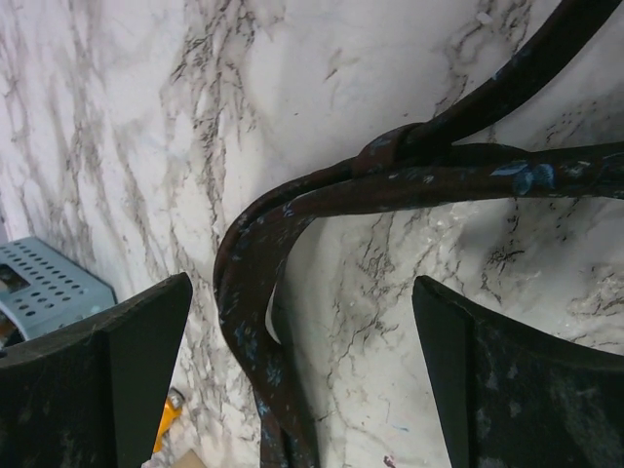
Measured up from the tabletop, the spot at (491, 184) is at 5 centimeters.
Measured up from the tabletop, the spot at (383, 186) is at 4 centimeters.
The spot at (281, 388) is 3 centimeters above the tabletop.
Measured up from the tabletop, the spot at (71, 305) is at 4 centimeters.
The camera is 15 centimeters above the tabletop.
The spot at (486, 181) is 5 centimeters above the tabletop.
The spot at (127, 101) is 0 centimeters above the tabletop.
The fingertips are 5 centimeters off the tabletop.
